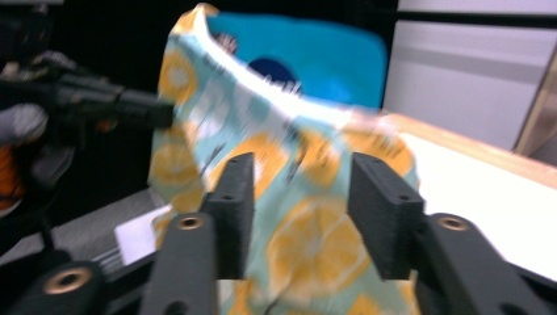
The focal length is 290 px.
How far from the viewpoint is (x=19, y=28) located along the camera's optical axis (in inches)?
7.50

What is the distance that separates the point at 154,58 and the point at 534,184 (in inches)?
46.11

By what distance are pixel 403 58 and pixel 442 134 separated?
1.176 m

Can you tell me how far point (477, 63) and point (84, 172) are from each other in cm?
176.9

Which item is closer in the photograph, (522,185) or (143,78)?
(522,185)

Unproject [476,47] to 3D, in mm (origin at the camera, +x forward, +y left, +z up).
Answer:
(1252, -878, 485)

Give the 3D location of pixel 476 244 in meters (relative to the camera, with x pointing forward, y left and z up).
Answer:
(0.061, -0.043, -0.019)

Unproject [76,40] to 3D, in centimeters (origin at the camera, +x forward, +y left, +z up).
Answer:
(94.0, 66.8, 39.0)

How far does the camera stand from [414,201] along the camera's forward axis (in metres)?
0.072

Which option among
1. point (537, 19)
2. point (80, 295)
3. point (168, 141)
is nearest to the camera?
point (80, 295)

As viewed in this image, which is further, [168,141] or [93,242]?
[93,242]

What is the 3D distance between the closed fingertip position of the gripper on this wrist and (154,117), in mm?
163

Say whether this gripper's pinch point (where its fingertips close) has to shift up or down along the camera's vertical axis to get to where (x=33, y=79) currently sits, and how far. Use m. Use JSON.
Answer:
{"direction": "up", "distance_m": 0.064}

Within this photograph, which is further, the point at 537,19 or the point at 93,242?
the point at 93,242

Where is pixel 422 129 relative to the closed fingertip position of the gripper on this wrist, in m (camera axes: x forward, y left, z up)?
(0.458, -0.281, 0.063)

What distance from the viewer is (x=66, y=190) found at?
1.165 m

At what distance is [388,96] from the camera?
1.720 m

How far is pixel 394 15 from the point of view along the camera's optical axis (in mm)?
1199

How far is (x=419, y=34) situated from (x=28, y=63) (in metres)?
1.613

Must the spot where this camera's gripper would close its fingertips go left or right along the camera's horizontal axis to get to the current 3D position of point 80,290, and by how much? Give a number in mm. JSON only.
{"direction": "left", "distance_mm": 46}

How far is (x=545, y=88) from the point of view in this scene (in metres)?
1.131

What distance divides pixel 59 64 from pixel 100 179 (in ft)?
3.813

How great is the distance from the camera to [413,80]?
5.080 ft

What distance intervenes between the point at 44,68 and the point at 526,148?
1702 mm

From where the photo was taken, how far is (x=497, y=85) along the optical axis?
4.080 feet

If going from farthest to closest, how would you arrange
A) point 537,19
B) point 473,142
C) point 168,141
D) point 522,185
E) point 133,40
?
1. point 133,40
2. point 537,19
3. point 473,142
4. point 522,185
5. point 168,141

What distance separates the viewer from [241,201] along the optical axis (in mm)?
76
